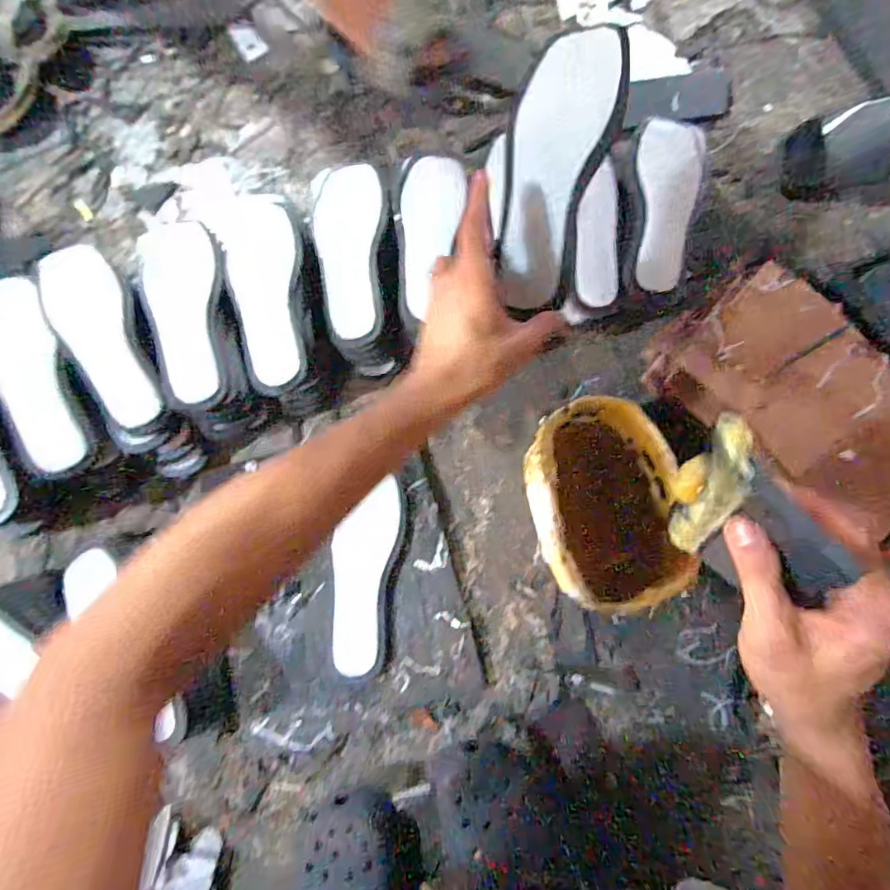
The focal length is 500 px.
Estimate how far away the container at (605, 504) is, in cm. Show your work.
Edges: (610, 396), (610, 613)
True size: about 24.8 cm
Size in the image = 613 - 396 = 217 px
Depth = focal length * true size / size in the image = 500 * 24.8 / 217 = 57.1 cm
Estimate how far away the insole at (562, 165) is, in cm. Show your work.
Edges: (603, 25), (513, 311)
True size: about 23.6 cm
Size in the image = sqrt((603 - 513)^2 + (311 - 25)^2) = 300 px
Depth = focal length * true size / size in the image = 500 * 23.6 / 300 = 39.3 cm
